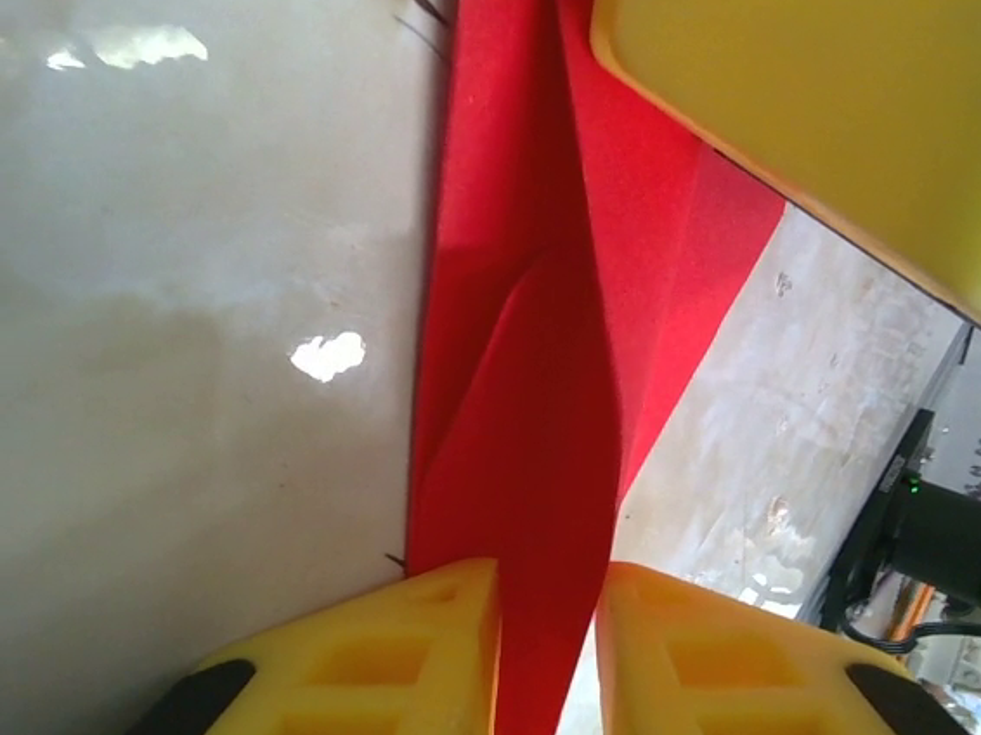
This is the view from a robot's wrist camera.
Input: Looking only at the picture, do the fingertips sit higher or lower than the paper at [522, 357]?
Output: lower
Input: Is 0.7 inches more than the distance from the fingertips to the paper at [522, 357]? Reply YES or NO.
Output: NO
